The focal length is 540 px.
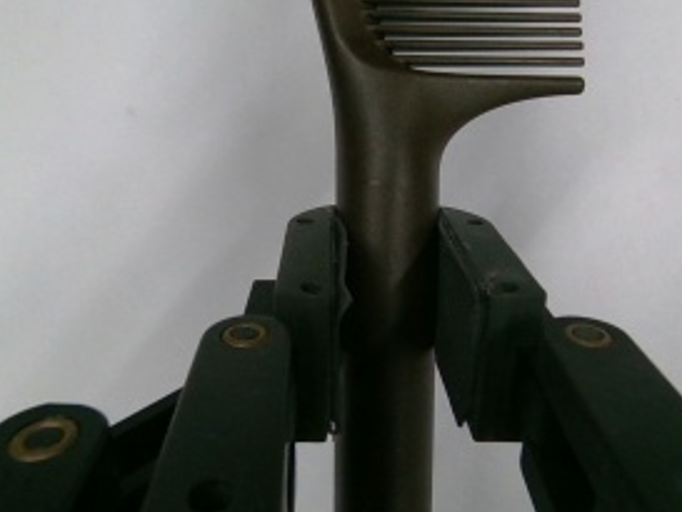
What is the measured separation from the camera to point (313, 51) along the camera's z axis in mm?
175

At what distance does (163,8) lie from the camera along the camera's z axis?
180 mm

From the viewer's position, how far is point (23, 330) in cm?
17.6

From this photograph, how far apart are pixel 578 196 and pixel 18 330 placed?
182mm

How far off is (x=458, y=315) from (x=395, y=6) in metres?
0.05

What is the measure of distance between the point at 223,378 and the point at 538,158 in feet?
0.44

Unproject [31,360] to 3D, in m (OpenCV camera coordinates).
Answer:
(-0.099, 0.034, 0.175)

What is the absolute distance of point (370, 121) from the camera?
82 mm

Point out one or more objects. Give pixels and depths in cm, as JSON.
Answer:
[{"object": "handle", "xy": [385, 265], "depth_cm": 8.5}]

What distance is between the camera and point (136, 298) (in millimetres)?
174

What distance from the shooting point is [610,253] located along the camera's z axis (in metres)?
0.16

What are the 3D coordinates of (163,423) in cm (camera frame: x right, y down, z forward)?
(-2.3, 2.2, 7.0)

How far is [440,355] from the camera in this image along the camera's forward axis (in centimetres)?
8.9

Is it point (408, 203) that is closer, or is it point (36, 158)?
point (408, 203)

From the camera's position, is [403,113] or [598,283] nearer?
[403,113]

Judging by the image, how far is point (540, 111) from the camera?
0.551ft

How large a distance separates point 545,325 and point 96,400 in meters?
0.15
